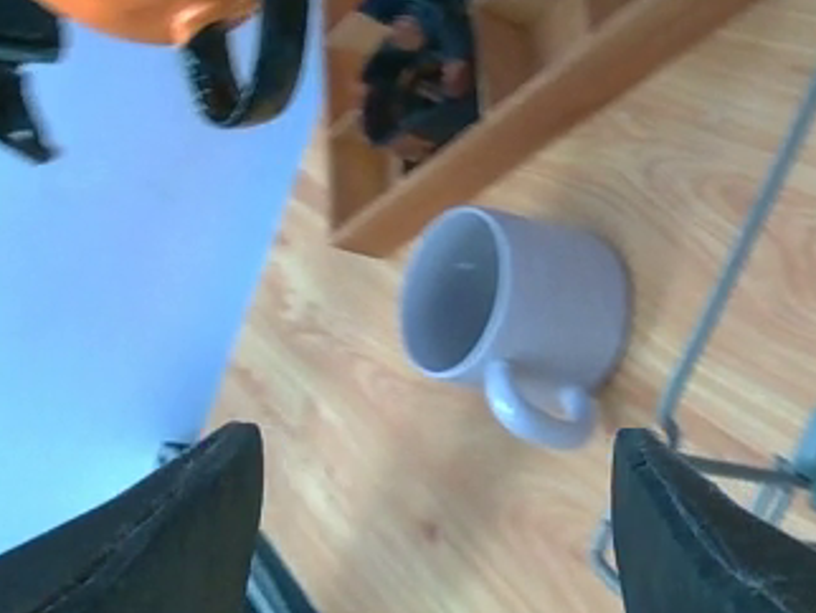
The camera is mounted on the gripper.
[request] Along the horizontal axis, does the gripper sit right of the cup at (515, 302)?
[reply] Nope
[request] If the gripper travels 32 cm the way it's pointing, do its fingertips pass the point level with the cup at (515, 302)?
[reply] Yep
